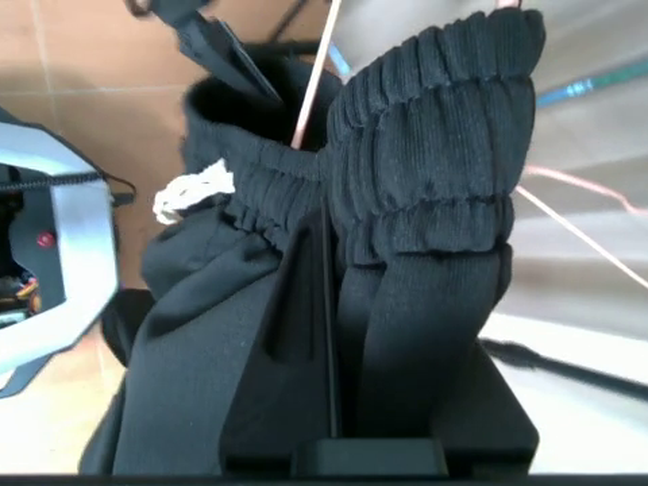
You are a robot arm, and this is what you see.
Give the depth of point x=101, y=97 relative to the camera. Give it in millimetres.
~1095 mm
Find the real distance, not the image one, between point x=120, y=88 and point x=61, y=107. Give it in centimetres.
~15.1 cm
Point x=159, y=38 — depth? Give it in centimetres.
~115.2 cm
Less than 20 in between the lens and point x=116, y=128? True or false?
false
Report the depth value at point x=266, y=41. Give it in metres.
~1.261 m
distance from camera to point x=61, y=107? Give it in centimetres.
~105.5 cm
